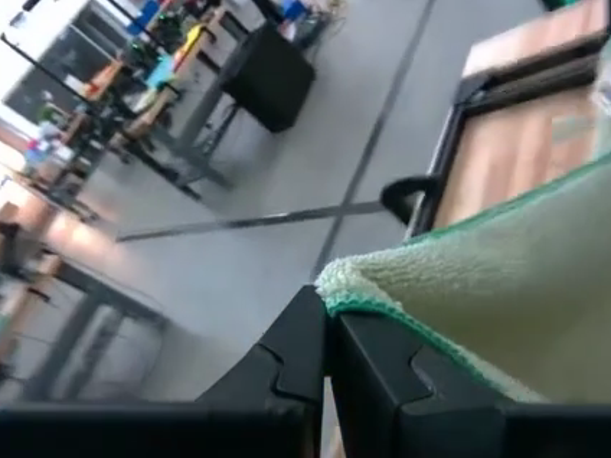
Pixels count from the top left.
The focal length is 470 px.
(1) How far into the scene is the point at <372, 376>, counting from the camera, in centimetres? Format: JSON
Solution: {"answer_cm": 6.9}
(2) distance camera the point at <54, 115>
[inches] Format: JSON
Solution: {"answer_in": 179.6}
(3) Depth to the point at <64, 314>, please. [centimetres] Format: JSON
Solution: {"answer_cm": 297.9}
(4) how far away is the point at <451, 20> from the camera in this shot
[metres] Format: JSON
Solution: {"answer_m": 2.743}
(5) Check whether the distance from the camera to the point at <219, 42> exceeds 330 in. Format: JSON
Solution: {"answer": false}
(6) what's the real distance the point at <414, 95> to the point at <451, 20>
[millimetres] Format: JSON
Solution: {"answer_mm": 566}
